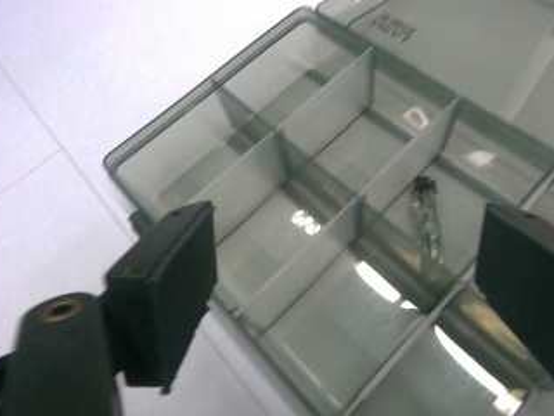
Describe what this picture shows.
A gripper's black fingers are above an open, see-through grey divided box that has a small clear item with a dark end in one compartment, on a white surface.
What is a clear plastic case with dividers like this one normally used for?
It is used for storing and sorting small items in separate compartments.
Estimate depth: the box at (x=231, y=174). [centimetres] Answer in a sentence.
The box at (x=231, y=174) appears at a camera distance of 16.3 cm.
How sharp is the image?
Slightly blurry and grainy
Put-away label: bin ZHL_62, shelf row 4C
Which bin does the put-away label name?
ZHL_62
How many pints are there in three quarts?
There are six pints in three quarts.
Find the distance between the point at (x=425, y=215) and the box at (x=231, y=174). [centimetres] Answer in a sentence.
The point at (x=425, y=215) and the box at (x=231, y=174) sit about 9.3 cm from each other.
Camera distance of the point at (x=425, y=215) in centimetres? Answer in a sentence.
Along the camera's viewing axis, the point at (x=425, y=215) is 17.5 cm out.
